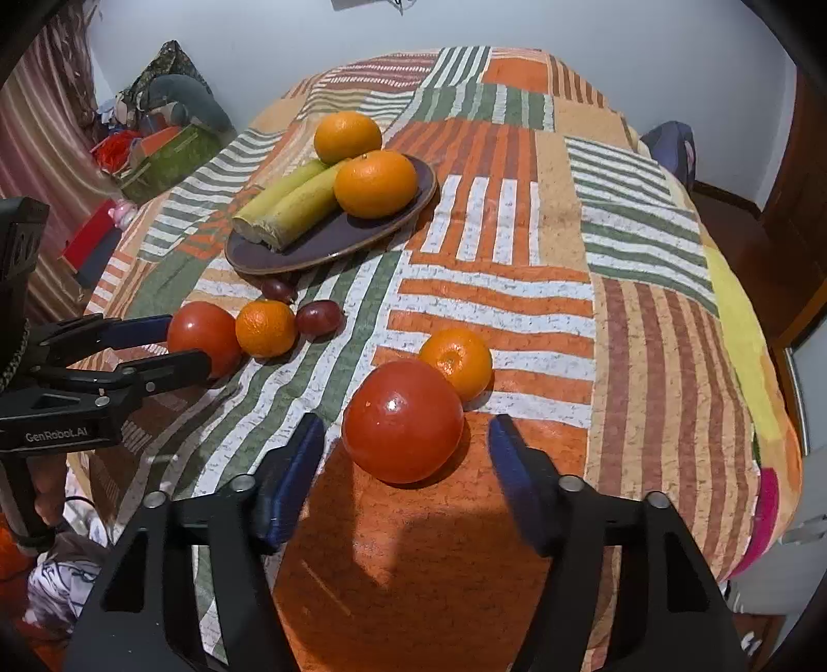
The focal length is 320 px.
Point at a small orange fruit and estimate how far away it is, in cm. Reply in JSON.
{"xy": [458, 351], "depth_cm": 13.7}
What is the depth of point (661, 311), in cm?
14.7
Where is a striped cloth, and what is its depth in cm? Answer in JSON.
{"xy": [558, 243], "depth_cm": 19.6}
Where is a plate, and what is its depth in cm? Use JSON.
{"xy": [340, 234], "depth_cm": 23.6}
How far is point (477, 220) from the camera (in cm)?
21.9
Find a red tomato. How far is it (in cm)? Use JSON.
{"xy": [403, 418], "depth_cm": 10.3}
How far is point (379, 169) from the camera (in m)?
0.20
